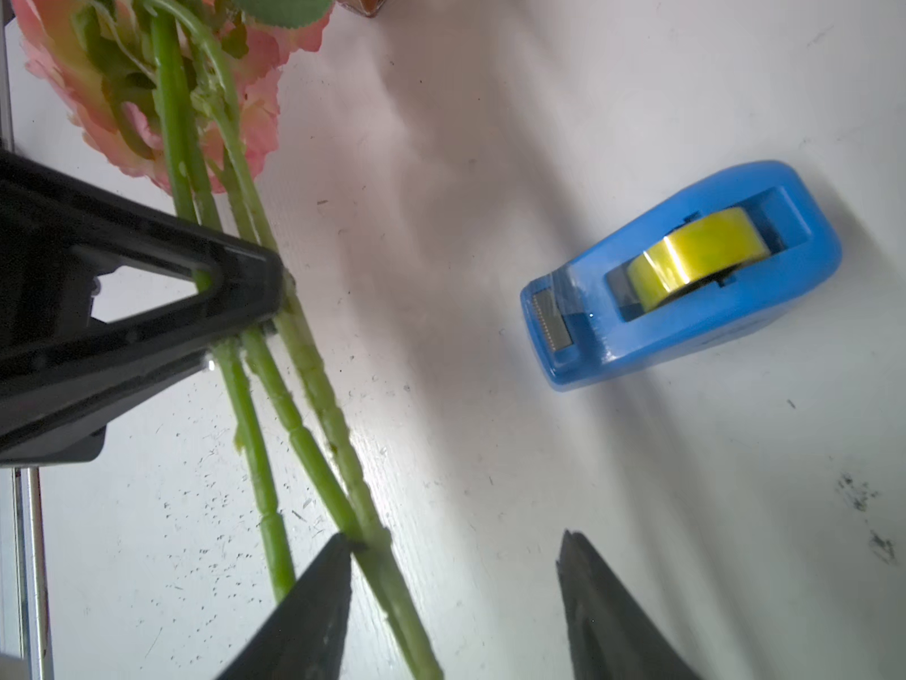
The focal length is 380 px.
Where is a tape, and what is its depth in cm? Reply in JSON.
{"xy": [717, 244], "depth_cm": 13.4}
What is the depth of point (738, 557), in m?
0.17
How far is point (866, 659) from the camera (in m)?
0.15
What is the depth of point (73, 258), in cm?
10.4
